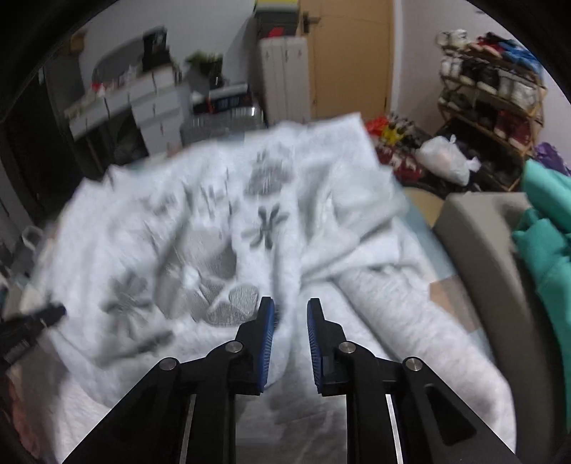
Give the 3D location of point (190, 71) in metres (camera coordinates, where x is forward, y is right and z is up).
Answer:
(1.030, -0.688, 1.198)

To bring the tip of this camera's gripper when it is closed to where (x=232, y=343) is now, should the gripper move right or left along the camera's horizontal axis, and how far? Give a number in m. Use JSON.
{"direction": "left", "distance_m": 0.023}

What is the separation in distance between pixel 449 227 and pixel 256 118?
1.07 metres

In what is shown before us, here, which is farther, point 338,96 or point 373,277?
point 338,96

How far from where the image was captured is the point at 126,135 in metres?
1.13

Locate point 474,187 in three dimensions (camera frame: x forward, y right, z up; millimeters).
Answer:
(794, 922, 296)

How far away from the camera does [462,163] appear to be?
0.73m

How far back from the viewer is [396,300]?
14.4 cm

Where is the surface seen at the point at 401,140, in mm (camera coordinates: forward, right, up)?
(1165, 708, 677)

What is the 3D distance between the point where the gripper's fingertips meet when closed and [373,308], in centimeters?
6.1

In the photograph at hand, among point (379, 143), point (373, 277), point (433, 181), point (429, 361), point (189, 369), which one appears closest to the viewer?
point (189, 369)

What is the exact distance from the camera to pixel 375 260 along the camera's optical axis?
17.0cm

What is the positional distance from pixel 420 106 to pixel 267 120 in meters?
1.22

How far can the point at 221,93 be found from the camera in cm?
87.6

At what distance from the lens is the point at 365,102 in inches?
62.05

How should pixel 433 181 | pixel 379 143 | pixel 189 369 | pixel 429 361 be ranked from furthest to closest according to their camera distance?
pixel 379 143 → pixel 433 181 → pixel 429 361 → pixel 189 369

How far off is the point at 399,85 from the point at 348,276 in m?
2.12

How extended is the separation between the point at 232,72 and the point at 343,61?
871mm

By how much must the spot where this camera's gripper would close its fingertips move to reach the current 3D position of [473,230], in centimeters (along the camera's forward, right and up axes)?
(4.0, 18.6, 5.3)

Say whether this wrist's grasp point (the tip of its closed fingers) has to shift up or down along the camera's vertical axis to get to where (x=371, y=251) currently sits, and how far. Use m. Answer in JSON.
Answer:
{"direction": "up", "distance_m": 0.032}

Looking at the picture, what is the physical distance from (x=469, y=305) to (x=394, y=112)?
207.3cm

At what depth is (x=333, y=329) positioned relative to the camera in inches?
3.51

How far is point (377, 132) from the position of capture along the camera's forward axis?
133.2 centimetres

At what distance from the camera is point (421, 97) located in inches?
47.27

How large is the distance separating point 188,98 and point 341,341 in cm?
156.5

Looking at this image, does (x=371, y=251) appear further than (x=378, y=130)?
No

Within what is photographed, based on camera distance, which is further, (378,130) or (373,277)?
(378,130)
